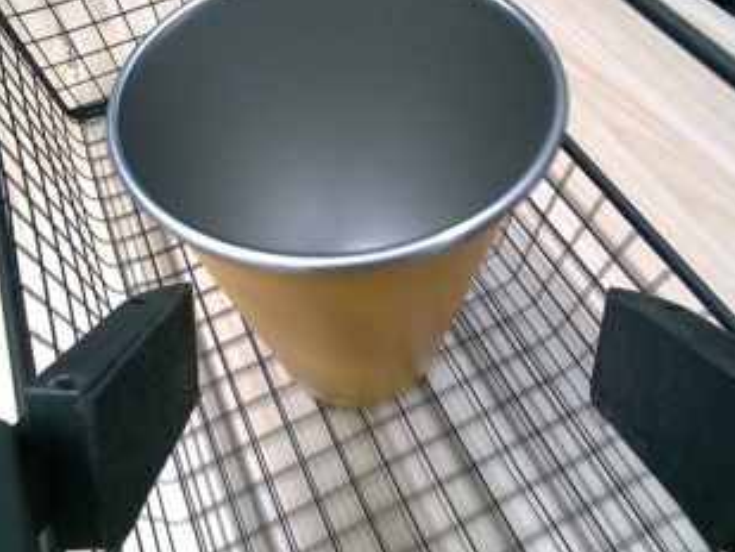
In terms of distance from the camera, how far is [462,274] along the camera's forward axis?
0.10m

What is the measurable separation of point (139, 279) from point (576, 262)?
0.18m

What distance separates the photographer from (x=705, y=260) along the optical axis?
21.2cm

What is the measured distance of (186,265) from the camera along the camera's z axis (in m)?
0.21

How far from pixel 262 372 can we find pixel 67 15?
25.3 cm

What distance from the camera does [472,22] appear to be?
0.12m

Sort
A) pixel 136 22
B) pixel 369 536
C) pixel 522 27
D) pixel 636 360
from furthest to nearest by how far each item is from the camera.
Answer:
pixel 136 22, pixel 369 536, pixel 522 27, pixel 636 360

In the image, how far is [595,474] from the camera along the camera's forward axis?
0.565 feet

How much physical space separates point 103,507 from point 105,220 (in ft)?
0.60

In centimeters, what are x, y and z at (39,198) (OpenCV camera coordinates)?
(-14.9, -3.5, 22.5)

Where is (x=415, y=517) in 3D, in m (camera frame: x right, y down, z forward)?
(0.015, 0.077, 0.165)

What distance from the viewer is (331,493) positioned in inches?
6.59

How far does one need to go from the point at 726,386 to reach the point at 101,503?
8.1cm

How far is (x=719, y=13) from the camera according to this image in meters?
0.29

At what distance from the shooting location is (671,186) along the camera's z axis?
23.0 centimetres

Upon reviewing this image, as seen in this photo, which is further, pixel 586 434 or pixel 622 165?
pixel 622 165

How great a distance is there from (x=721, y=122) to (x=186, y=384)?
270 mm

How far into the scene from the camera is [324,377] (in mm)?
142

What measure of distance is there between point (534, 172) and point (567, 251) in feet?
0.39

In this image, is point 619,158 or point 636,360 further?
point 619,158

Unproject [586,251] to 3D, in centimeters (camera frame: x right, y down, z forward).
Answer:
(8.8, -1.0, 21.3)

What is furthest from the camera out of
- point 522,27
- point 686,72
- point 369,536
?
point 686,72
